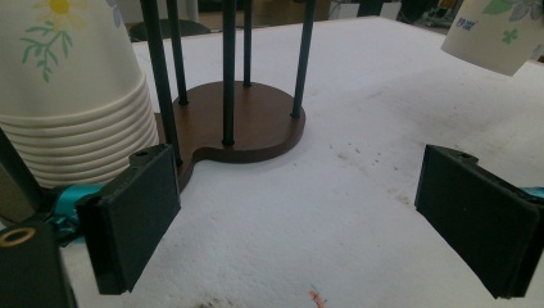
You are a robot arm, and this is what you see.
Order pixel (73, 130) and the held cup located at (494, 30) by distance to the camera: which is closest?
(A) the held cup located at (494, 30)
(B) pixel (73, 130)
B
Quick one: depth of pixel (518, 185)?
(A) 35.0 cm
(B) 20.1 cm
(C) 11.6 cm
B
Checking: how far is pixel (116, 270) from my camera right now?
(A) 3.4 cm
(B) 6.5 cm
B
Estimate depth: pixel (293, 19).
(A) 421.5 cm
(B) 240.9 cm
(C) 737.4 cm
B
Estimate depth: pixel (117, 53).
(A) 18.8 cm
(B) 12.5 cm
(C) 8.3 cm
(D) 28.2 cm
B
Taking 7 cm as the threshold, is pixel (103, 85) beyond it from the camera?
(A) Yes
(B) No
A
